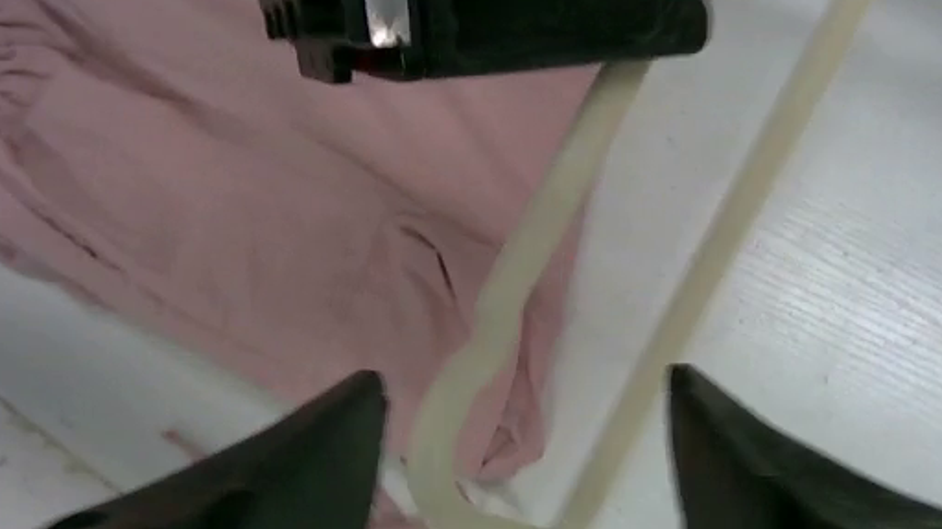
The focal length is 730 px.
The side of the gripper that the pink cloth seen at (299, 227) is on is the left.
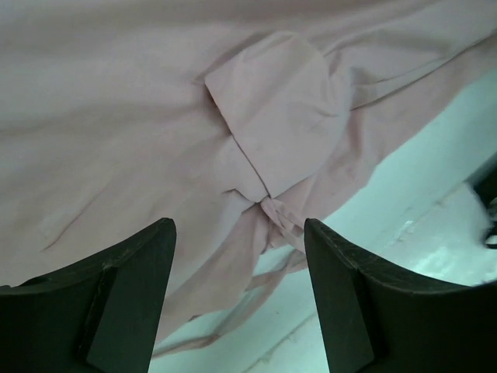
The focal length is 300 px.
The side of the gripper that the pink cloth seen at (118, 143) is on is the left.
